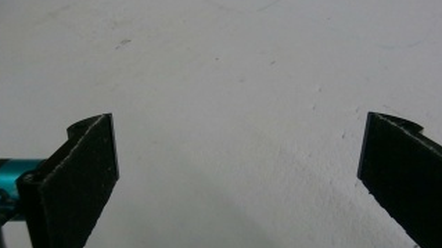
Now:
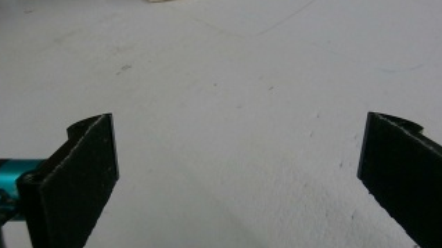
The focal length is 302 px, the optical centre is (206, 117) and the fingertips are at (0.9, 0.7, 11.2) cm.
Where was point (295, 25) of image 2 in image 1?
[295, 2]
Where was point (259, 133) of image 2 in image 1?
[262, 106]
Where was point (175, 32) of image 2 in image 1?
[174, 7]
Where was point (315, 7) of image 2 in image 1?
out of view
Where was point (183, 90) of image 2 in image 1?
[184, 64]
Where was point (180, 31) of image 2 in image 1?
[179, 6]
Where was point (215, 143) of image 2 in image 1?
[218, 115]
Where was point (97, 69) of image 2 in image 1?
[95, 44]
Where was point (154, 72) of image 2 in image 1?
[154, 46]
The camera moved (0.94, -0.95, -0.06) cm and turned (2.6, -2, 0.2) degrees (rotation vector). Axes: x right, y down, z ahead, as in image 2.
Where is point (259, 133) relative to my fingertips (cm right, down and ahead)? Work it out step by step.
Match in image 1: (262, 106)
Lens distortion: small
Corrected for the turn = (262, 106) rotated by (-2.6, 2, -0.2) degrees = (273, 119)
Shift in x = 273 - 259 = 14 px
Pixels from centre = 273 - 206 = 67 px
Depth = (focal length * move right - pixels from centre * move ahead) / shift = (302 * 0.94 - 67 * (-0.06)) / 14 = (283.88 - (-4.02)) / 14 = 287.9 / 14 = 20.6 cm
Right of the camera = (x - centre x) * depth / focal length = (259 - 206) * 20.6 / 302 = 3.6 cm
Down from the camera = (y - centre y) * depth / focal length = (133 - 117) * 20.6 / 302 = 1.1 cm
From the fingertips = (right, down, depth) - fingertips = (3.6, 1.1, 20.6) - (0.9, 0.7, 11.2) = (2.7, 0.4, 9.4) cm
Between the fingers? no
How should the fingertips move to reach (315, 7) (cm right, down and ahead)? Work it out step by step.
Match in image 1: out of view, so can't triangulate
Depth by eye ~ 32.4 cm
Right of the camera = (x - centre x) * depth / focal length = (315 - 206) * 32.4 / 302 = 11.7 cm
Down from the camera = (y - centre y) * depth / focal length = (7 - 117) * 32.4 / 302 = -11.8 cm
From the fingertips = (right, down, depth) - fingertips = (11.7, -11.8, 32.4) - (0.9, 0.7, 11.2) = (10.8, -12.5, 21.2) cm
Between the fingers? no
